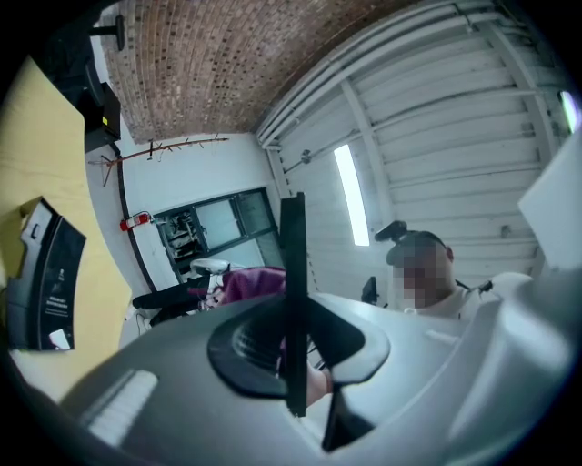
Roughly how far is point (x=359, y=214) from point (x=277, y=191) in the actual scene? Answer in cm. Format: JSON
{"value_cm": 169.6}
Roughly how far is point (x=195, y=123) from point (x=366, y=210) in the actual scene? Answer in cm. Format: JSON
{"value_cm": 270.3}
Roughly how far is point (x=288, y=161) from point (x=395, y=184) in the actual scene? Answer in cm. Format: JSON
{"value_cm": 185.7}
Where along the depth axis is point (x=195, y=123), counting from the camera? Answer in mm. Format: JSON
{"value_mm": 1453}
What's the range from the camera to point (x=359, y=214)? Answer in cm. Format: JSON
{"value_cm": 138.5}
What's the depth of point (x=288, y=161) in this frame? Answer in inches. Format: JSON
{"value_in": 96.6}
